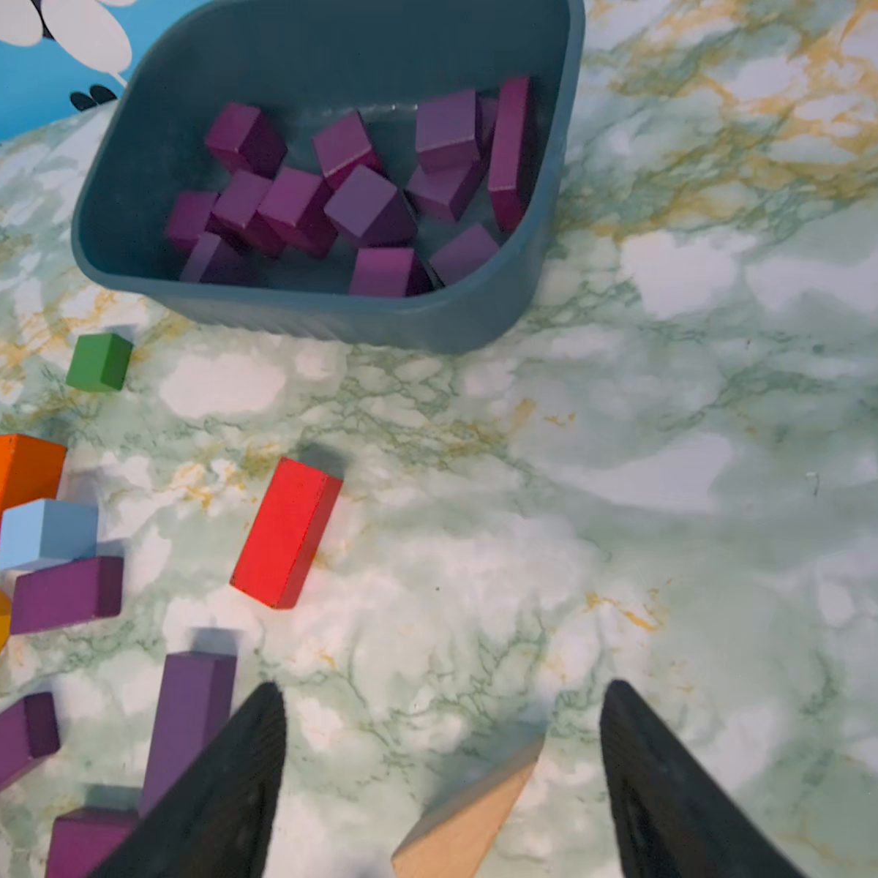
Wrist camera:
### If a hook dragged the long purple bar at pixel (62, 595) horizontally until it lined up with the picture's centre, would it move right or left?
Right.

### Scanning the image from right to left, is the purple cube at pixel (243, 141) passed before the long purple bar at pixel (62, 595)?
Yes.

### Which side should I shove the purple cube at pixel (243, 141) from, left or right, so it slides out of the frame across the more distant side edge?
Left.

